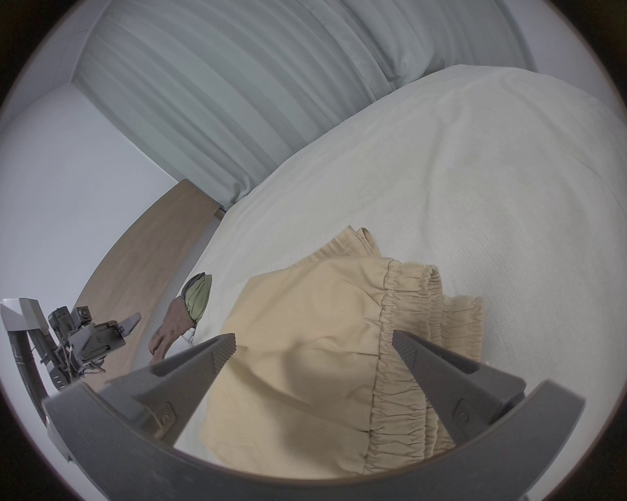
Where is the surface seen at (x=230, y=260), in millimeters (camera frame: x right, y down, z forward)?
(-251, 27, 486)

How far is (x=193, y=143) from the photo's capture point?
3.022 ft

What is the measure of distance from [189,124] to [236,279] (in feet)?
4.069

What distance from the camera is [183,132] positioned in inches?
33.67

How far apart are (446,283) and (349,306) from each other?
0.076 meters

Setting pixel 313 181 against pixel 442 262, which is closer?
pixel 442 262

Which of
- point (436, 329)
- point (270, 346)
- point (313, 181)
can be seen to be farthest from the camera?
point (313, 181)

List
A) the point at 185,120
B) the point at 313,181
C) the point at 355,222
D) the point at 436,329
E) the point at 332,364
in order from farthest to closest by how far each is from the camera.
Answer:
the point at 185,120
the point at 313,181
the point at 355,222
the point at 332,364
the point at 436,329

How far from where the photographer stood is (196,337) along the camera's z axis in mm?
346

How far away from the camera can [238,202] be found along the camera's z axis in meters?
1.204

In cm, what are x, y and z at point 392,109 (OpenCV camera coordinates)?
(27.7, -49.5, 44.8)

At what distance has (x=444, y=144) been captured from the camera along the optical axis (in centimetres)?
18.7

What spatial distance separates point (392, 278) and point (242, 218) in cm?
74.3

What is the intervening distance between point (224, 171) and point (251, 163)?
0.222 metres

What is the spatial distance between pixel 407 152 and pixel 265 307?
1.049ft

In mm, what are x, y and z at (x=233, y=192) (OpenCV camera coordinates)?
(-615, -459, 1208)

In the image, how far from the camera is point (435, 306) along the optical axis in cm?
8.7

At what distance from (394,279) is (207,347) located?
11.4 cm

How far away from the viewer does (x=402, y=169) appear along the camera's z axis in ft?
0.718

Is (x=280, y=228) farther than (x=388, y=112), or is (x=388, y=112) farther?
(x=388, y=112)

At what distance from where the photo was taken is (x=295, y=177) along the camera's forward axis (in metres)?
0.580

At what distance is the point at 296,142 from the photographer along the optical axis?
38.48 inches

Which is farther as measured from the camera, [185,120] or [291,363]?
[185,120]
